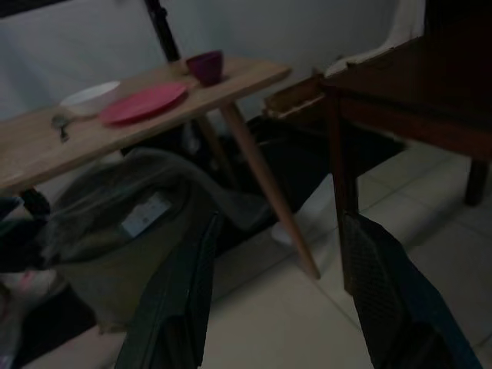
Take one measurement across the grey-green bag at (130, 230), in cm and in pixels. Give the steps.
Real size ≈ 50.4 cm
Edge pixels: (67, 279), (204, 173)
Size in pixels = √((204 - 67)² + (279 - 173)²) = 173 px
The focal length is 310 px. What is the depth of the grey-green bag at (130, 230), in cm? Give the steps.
Depth = focal length × real size / size in pixels = 310 × 50.4 / 173 = 90.3 cm
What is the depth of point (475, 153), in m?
0.412
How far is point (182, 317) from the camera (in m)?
0.066
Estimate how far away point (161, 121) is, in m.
0.611
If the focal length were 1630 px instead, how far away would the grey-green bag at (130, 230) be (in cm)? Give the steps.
Depth = focal length × real size / size in pixels = 1630 × 50.4 / 173 = 474.9 cm
